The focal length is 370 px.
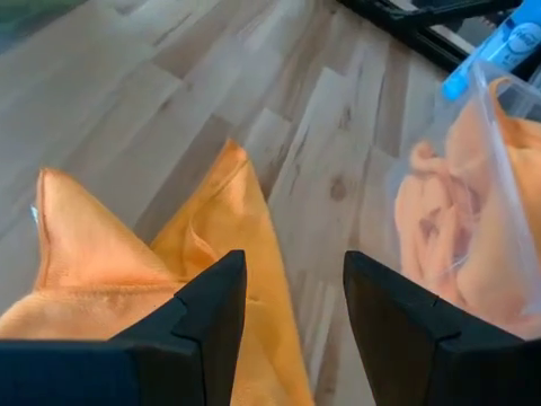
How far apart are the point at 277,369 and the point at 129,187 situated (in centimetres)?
17.9

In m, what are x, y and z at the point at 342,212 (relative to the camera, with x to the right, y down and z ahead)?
(0.073, 0.010, 0.374)

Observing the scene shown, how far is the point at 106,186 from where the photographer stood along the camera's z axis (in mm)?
285

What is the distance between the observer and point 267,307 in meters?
0.272

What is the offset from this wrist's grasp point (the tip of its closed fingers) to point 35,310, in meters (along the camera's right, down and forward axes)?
(-0.143, 0.041, 0.095)

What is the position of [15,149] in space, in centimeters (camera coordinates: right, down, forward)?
(-19.2, -4.0, 27.0)

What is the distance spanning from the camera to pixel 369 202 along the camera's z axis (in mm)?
399

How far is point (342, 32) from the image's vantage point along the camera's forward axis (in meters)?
0.575

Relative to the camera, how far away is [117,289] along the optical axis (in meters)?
0.219

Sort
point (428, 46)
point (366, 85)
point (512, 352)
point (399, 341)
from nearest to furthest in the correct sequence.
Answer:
point (512, 352) → point (399, 341) → point (366, 85) → point (428, 46)

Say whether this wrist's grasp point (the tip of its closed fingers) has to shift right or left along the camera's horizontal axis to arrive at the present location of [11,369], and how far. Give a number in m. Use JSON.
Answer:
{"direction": "left", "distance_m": 0.033}

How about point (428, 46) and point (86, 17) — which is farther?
point (428, 46)

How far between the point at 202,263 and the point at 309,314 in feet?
0.333

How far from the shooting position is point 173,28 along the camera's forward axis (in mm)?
415

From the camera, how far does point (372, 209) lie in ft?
1.296

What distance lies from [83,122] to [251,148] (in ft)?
0.503

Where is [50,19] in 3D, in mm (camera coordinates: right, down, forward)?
(-211, -176, 346)

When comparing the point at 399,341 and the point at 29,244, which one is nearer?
the point at 399,341

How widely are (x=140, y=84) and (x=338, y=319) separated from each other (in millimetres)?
286

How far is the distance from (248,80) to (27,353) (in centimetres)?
41.8

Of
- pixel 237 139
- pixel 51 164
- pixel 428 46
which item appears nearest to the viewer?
pixel 51 164

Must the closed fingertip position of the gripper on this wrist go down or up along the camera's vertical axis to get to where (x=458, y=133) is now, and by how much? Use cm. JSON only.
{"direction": "up", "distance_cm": 7.7}

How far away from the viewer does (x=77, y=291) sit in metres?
0.213

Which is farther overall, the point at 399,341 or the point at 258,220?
the point at 258,220

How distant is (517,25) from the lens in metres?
0.503

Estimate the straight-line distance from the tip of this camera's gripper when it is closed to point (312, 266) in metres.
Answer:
0.221

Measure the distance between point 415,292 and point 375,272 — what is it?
0.043 ft
